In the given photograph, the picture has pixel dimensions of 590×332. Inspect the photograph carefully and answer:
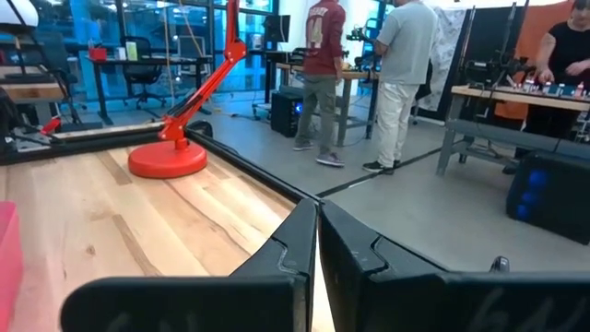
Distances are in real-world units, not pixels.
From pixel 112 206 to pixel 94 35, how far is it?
3.946 m

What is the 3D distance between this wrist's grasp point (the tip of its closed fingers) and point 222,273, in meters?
0.266

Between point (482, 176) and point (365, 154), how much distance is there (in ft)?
3.387

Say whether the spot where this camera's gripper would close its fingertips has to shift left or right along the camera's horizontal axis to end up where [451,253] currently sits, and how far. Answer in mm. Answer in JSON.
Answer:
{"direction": "right", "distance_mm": 832}

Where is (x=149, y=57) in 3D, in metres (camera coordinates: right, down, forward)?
(-1.677, -1.276, 3.478)

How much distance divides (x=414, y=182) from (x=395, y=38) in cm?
109.8

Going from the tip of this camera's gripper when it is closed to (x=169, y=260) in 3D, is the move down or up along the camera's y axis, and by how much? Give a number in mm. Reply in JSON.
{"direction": "down", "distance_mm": 91}

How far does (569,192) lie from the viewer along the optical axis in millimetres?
1744

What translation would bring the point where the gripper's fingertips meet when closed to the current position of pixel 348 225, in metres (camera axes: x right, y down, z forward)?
(0.004, -0.003, -0.027)

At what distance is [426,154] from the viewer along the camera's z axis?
306.9 centimetres

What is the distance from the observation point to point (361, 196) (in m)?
2.115

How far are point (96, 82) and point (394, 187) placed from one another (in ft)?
10.892

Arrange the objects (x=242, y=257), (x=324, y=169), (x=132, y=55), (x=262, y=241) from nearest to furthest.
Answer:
(x=242, y=257)
(x=262, y=241)
(x=324, y=169)
(x=132, y=55)

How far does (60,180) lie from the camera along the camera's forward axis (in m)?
0.510

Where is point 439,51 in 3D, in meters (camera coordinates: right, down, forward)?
(1.763, -1.401, 3.603)

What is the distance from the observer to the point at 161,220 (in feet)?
1.389

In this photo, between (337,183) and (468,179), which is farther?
(468,179)

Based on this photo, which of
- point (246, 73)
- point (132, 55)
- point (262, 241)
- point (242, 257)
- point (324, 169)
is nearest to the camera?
point (242, 257)

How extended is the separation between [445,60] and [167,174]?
12.716 ft

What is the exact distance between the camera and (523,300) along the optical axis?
35mm

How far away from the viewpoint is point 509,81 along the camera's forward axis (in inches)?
79.12

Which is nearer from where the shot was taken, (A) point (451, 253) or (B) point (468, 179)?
(A) point (451, 253)

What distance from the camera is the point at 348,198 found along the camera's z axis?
207.1cm

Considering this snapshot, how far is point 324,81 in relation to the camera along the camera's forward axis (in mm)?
2433

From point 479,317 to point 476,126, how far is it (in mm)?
2568

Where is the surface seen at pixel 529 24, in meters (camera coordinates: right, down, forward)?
(1.928, -1.164, 2.424)

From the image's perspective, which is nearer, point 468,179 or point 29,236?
point 29,236
